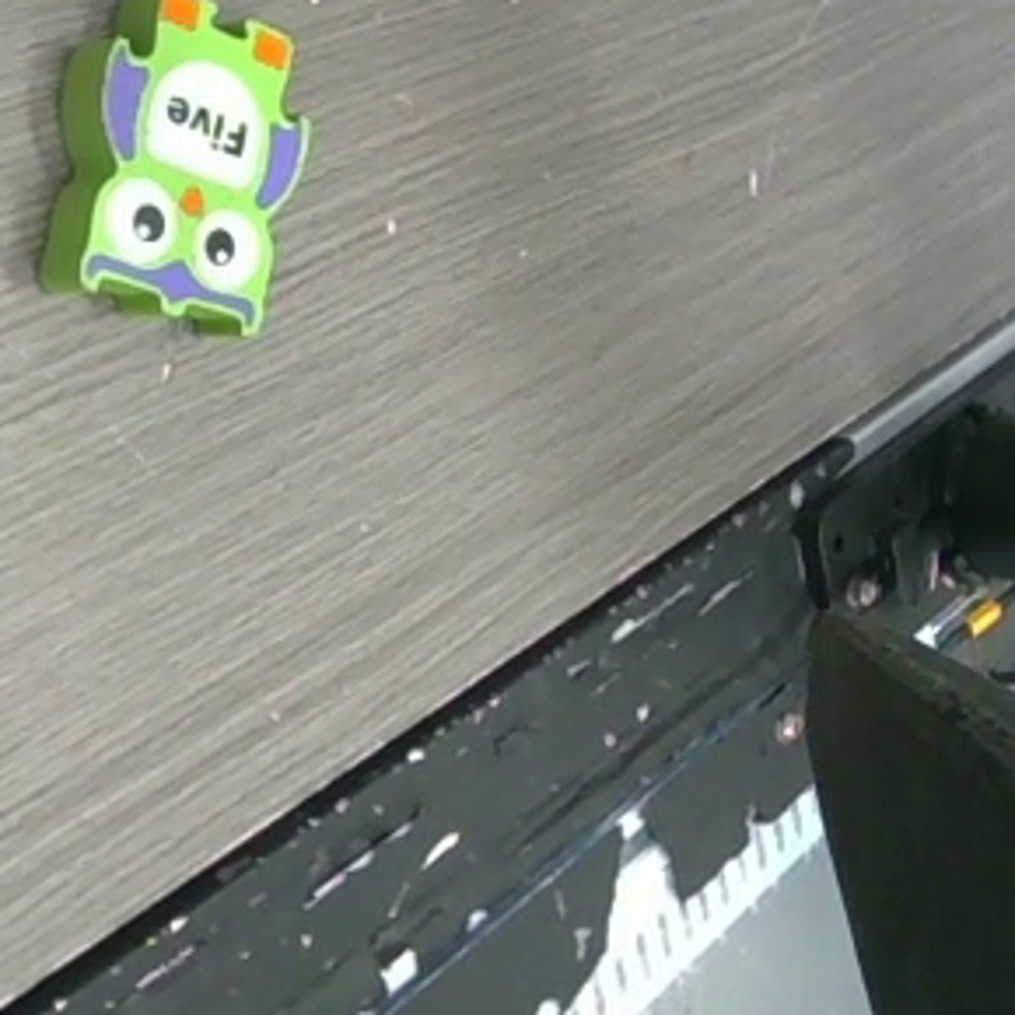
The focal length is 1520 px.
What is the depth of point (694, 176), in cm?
47.5
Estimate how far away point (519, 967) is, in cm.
43.9
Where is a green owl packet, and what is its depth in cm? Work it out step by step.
Location: (180, 131)
Edges: (135, 309), (212, 0)
Size in pixels = √((212 - 135)² + (309 - 0)²) = 318 px
Physical size ≈ 7.0 cm
Distance = focal length · physical size / size in pixels = 1520 · 7.0 / 318 = 33.5 cm
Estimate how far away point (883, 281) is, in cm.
55.3
